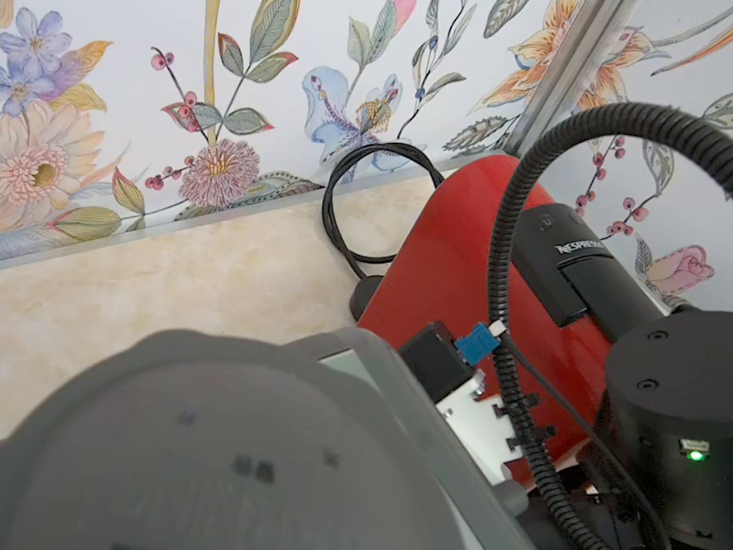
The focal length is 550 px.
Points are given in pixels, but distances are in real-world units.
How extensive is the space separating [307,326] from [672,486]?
335 millimetres

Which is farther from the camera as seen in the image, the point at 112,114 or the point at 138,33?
the point at 112,114

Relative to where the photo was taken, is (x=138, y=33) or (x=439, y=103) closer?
(x=138, y=33)

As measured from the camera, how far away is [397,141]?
0.712m

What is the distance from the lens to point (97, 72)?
416 millimetres

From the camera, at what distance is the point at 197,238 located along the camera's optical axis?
53.9 cm

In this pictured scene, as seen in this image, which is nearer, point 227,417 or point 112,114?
point 227,417

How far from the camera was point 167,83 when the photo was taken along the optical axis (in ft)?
1.518

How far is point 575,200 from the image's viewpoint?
2.768 feet

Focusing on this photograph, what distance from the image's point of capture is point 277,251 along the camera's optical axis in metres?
0.562

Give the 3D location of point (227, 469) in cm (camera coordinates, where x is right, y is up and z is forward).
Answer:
(-1.8, -2.3, 6.8)

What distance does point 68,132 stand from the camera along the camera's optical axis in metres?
0.431

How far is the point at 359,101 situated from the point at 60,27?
0.320 metres

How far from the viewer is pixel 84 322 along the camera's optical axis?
17.09 inches

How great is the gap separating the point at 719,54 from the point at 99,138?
642 mm

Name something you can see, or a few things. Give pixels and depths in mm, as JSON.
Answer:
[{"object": "red machine", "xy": [429, 271], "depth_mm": 398}]

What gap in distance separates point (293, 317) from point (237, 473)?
44.9 centimetres

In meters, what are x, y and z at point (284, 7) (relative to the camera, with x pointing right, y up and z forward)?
(-0.075, 0.213, 0.491)
